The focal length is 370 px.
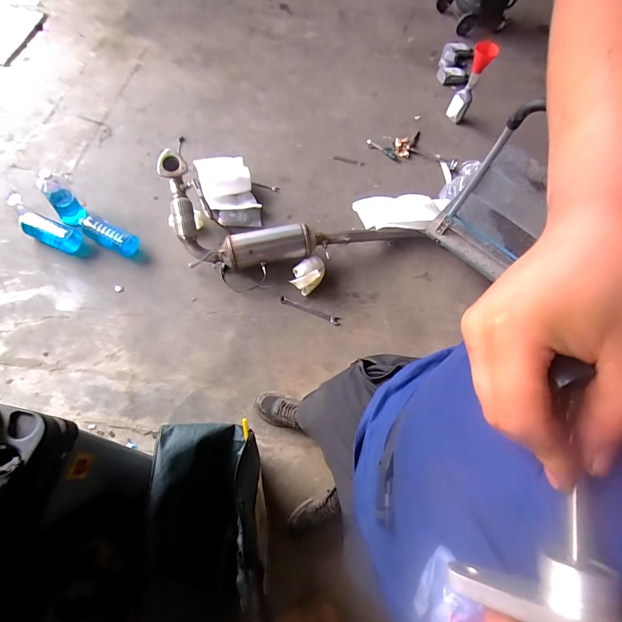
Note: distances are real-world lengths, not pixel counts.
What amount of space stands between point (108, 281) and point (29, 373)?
43.5cm

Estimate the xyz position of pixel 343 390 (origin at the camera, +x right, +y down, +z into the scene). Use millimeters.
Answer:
(57, 140, 644)

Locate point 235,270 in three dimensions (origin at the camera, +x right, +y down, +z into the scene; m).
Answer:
(-0.311, -0.167, 1.518)

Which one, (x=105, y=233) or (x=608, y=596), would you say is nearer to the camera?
(x=608, y=596)

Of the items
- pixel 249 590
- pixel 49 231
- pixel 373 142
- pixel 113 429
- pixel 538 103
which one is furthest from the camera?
pixel 373 142

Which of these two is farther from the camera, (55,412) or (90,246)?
(90,246)

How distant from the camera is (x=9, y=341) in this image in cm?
139.6

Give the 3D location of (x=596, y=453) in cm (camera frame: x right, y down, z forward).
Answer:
(14.2, 7.1, 18.2)

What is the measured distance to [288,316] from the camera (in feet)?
4.849

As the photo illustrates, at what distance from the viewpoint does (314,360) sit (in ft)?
4.589

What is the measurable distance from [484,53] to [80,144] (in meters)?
2.482

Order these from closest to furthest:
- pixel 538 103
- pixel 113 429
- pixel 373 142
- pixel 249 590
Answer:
pixel 249 590
pixel 538 103
pixel 113 429
pixel 373 142

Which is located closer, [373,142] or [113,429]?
[113,429]

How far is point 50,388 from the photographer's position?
1.334 m

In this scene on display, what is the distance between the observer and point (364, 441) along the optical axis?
50.2 cm

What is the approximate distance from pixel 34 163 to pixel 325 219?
5.285 feet

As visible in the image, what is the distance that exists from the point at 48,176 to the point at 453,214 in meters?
1.711

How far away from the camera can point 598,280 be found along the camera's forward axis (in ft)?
0.552

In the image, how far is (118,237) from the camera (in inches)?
62.04

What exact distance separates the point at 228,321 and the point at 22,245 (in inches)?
39.94

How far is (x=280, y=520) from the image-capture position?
111.2 centimetres

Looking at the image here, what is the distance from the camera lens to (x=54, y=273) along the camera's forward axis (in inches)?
60.59

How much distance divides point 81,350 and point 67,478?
850mm
